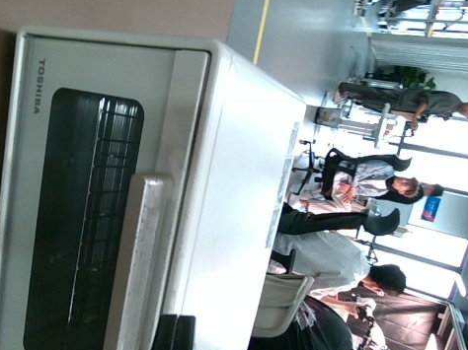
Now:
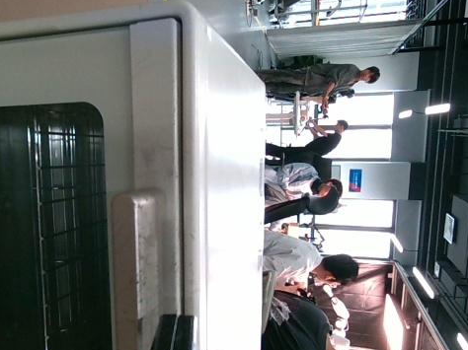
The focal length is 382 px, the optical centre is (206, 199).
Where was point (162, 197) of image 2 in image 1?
[171, 182]
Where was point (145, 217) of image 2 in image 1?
[152, 193]
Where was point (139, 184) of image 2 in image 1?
[158, 169]
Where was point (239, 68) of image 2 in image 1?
[269, 91]
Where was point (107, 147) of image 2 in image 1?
[143, 136]
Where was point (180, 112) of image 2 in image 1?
[197, 123]
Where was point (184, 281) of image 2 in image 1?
[174, 248]
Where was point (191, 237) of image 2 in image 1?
[186, 216]
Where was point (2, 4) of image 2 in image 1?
out of view
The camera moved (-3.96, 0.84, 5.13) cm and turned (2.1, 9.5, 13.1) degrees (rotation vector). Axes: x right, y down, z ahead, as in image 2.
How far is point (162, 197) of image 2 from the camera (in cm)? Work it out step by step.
In image 1: (171, 182)
Lens distortion: small
With the camera's turn undone = (171, 182) rotated by (-2.1, -9.5, -13.1) degrees = (105, 212)
Disparity in x = 105 - 162 = -57 px
Pixels from centre = 105 - 206 = -101 px
Depth = (focal length * move right - pixels from centre * move ahead) / disparity = (382 * (-3.96) - (-101) * 5.13) / (-57) = (-1512.72 - (-518.13)) / (-57) = -994.59 / (-57) = 17.4 cm
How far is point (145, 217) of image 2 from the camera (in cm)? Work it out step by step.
In image 1: (152, 193)
Lens distortion: small
With the camera's turn undone = (152, 193) rotated by (-2.1, -9.5, -13.1) degrees = (87, 227)
Disparity in x = 87 - 145 = -58 px
Pixels from centre = 87 - 206 = -119 px
Depth = (focal length * move right - pixels from centre * move ahead) / disparity = (382 * (-3.96) - (-119) * 5.13) / (-58) = (-1512.72 - (-610.47)) / (-58) = -902.25 / (-58) = 15.6 cm
